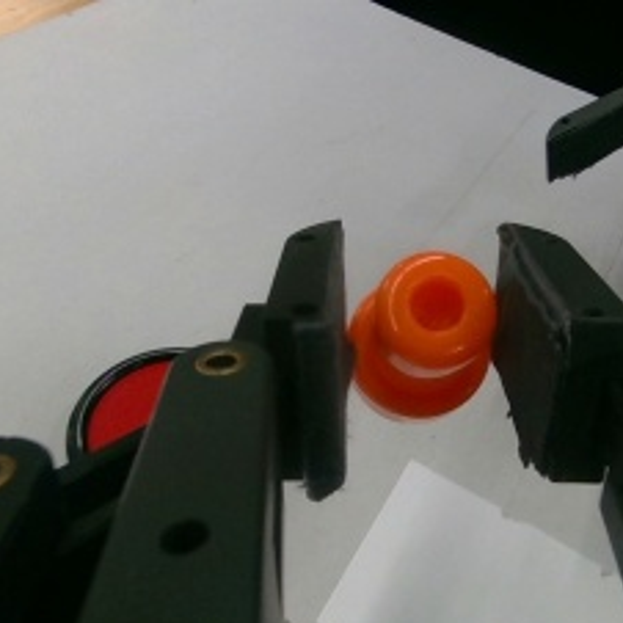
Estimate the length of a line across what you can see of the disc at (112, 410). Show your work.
True span ≈ 5.1 cm
Endpoints: (70, 452), (176, 347)
Span in the image = √((176 - 70)² + (452 - 347)²) = 149 px
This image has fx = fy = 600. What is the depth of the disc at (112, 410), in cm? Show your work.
Depth = focal length × true span / span in the image = 600 × 5.1 / 149 = 20.5 cm
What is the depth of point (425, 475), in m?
0.230
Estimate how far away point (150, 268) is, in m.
0.269
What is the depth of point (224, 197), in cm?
30.9
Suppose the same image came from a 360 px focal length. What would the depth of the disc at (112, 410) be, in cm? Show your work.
Depth = focal length × true span / span in the image = 360 × 5.1 / 149 = 12.3 cm
